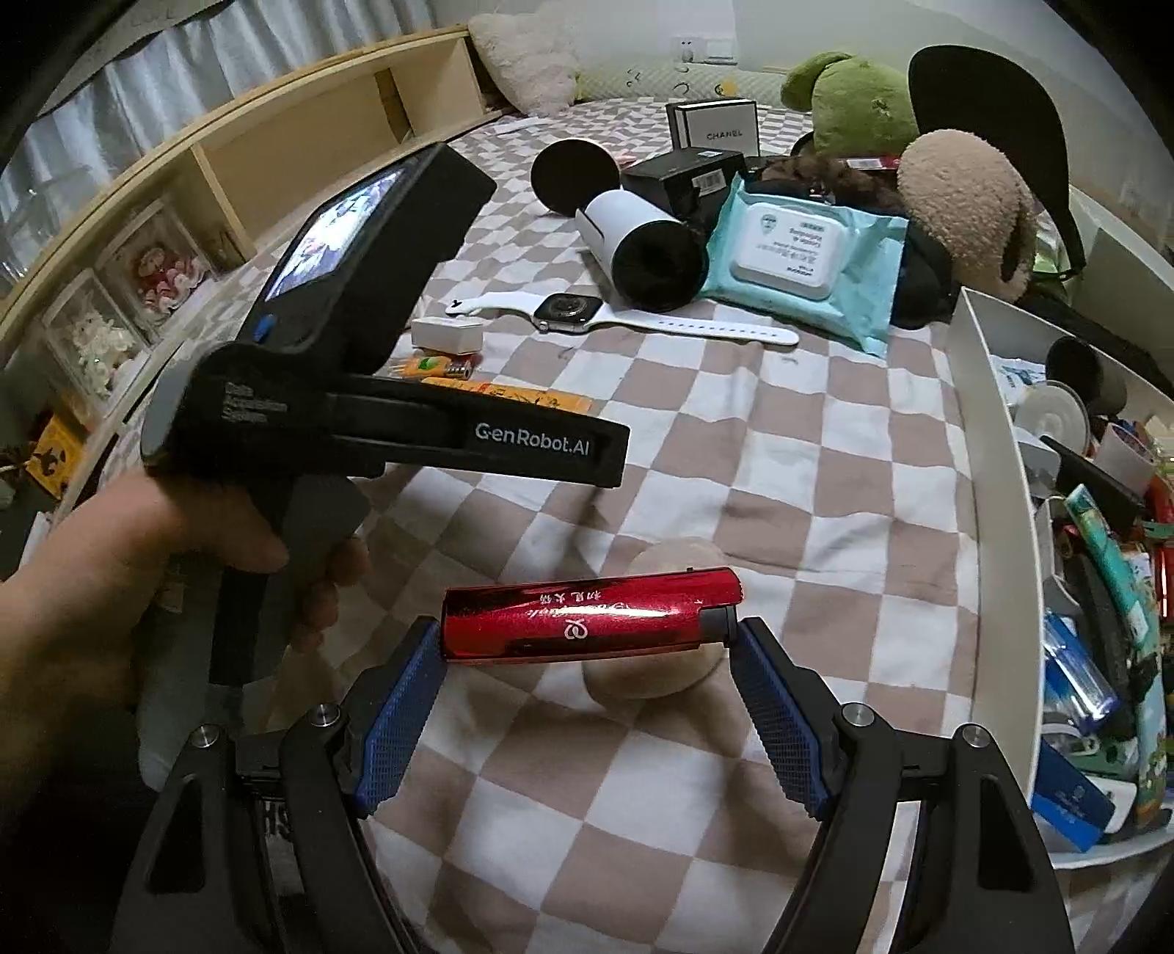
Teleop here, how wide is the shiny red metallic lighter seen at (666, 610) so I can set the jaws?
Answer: 0.8in
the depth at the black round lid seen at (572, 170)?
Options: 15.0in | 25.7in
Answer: 15.0in
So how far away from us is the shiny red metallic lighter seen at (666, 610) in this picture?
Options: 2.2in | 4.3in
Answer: 4.3in
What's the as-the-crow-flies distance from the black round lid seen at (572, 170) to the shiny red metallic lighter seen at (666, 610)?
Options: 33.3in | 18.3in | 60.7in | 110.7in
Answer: 18.3in
